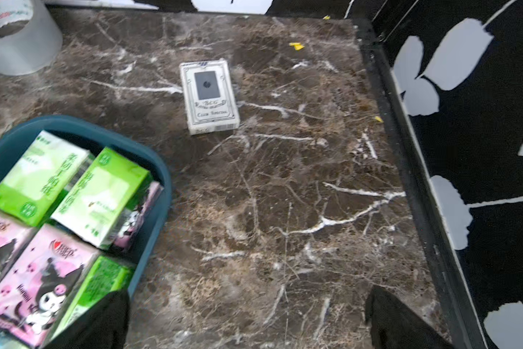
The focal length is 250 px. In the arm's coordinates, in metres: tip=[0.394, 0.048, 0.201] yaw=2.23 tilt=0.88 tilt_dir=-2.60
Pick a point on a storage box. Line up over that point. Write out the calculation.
Storage box: at (66, 122)
Going straight down, the gripper lands at: (222, 283)
Gap right in the image ≈ -0.158 m
Gap up in the image ≈ 0.132 m
Image right, in the arm's axes = (cos(yaw), sin(yaw)) = (cos(2.23), sin(2.23)) = (-0.612, 0.790)
Image up, in the arm's axes = (-sin(yaw), cos(yaw)) = (-0.790, -0.612)
Move = gap right × image right + gap up × image up = -0.158 × (-0.612, 0.790) + 0.132 × (-0.790, -0.612) = (-0.008, -0.206) m
Target = tip + move = (0.394, 0.048) + (-0.008, -0.206) = (0.386, -0.158) m
Distance to move = √((-0.008)² + (-0.206)²) = 0.206 m
Lined up before the move (within 0.02 m)? 0.206 ≥ 0.02, so no
